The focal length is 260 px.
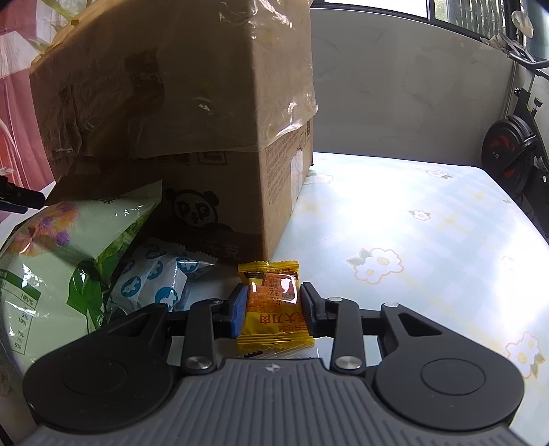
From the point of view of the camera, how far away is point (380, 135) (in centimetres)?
138.2

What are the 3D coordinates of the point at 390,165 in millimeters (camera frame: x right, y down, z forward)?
(181, -95, 361)

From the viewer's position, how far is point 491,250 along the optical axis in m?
0.185

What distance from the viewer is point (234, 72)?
0.115 meters

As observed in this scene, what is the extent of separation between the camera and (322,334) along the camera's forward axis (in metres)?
0.095

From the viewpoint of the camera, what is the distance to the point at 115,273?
0.162 meters

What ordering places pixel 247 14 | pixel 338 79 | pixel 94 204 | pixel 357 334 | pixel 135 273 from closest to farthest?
pixel 357 334 → pixel 247 14 → pixel 94 204 → pixel 135 273 → pixel 338 79

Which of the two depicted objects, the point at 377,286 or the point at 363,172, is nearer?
the point at 377,286

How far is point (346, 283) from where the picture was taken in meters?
0.180

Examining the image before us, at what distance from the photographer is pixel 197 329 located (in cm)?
7.3

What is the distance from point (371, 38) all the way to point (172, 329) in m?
1.543

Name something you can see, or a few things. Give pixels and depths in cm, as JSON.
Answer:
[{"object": "yellow snack packet", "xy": [275, 309], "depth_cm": 12.5}]

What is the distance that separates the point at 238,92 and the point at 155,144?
0.228 ft

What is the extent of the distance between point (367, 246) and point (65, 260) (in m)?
0.224

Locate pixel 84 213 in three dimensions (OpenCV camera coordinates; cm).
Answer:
(-10.9, -0.8, 11.9)

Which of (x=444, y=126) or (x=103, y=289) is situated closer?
(x=103, y=289)

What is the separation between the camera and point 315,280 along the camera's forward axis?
7.31 inches

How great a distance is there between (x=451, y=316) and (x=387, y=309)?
105mm
